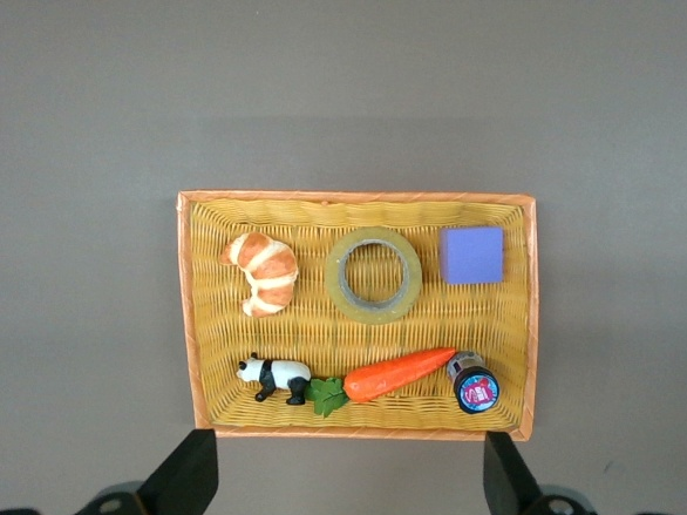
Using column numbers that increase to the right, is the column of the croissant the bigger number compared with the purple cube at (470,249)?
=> No.
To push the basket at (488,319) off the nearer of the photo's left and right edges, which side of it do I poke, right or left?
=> Left.
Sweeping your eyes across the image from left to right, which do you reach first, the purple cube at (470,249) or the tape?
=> The tape.
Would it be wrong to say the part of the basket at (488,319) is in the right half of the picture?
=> No.
